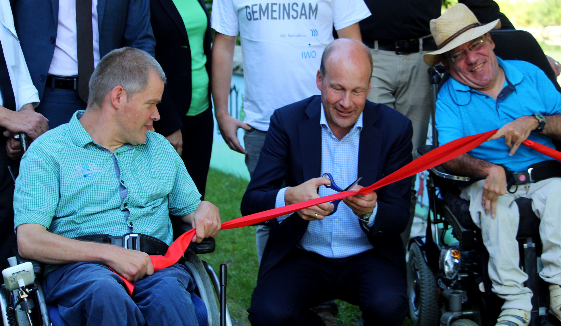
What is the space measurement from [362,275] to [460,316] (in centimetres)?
68

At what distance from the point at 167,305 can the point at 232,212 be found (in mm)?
4205

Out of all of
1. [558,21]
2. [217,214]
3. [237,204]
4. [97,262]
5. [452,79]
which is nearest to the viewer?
[97,262]

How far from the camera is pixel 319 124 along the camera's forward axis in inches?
116

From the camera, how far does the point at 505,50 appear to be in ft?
11.7

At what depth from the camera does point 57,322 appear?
2.07 m

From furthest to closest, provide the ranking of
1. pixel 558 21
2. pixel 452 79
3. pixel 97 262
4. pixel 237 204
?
pixel 558 21 > pixel 237 204 > pixel 452 79 > pixel 97 262

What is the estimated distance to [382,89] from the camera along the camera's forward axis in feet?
12.8

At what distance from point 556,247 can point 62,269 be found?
245 cm

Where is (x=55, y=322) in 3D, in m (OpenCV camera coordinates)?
(-0.90, 0.64, 2.06)

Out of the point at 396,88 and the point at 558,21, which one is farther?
the point at 558,21

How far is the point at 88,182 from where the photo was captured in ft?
7.78

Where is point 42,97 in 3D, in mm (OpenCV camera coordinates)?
(-1352, -373, 2939)

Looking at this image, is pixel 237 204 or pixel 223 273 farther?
pixel 237 204

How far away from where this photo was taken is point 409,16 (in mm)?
3738

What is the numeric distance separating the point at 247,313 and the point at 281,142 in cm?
152

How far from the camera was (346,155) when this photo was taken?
116 inches

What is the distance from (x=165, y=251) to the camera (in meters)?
2.45

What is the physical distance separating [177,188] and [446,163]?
1631mm

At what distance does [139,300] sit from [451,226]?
202 centimetres

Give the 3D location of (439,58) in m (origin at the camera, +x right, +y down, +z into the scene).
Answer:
(1.09, -0.71, 3.52)

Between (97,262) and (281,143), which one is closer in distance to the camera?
(97,262)

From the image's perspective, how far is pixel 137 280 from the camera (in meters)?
2.23
